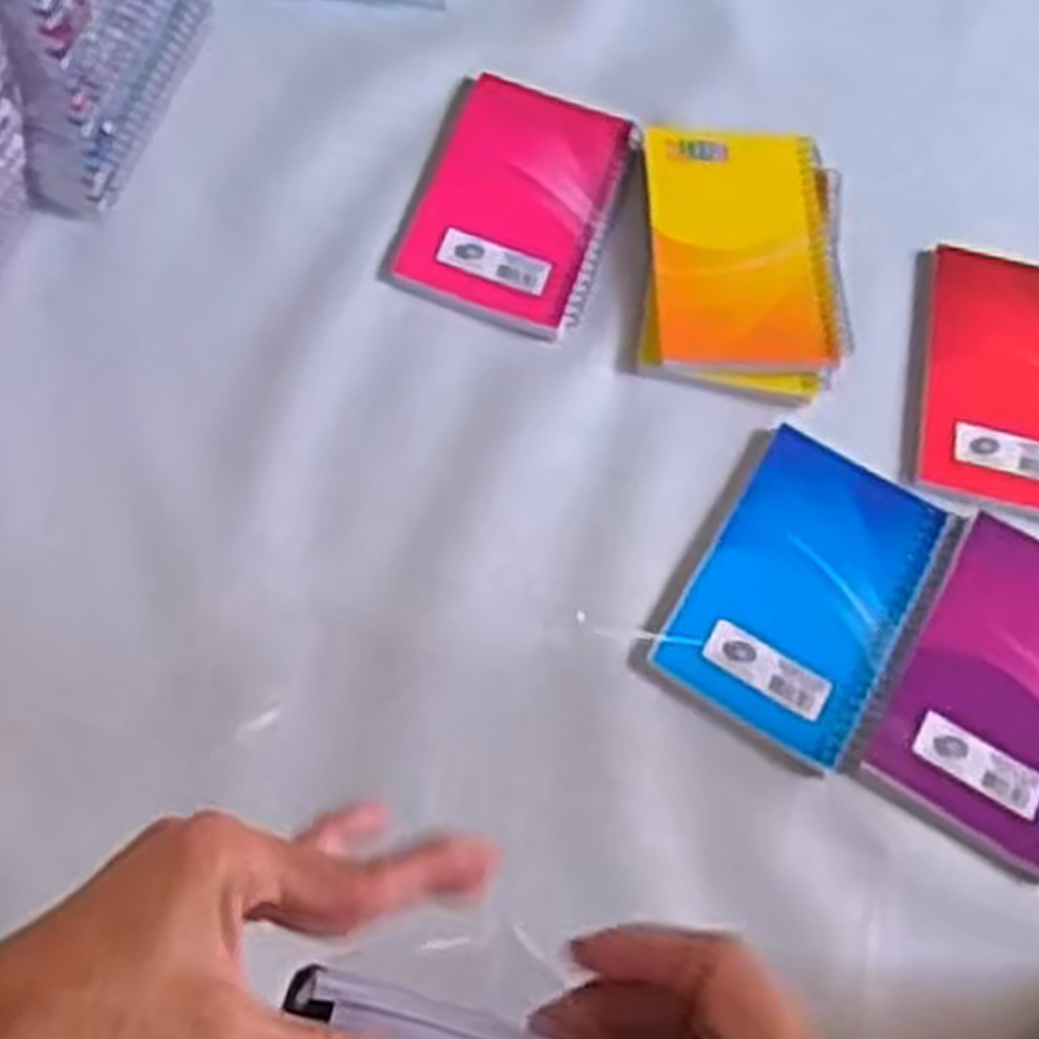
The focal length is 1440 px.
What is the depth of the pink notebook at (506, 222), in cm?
68.1
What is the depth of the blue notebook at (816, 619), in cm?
59.3
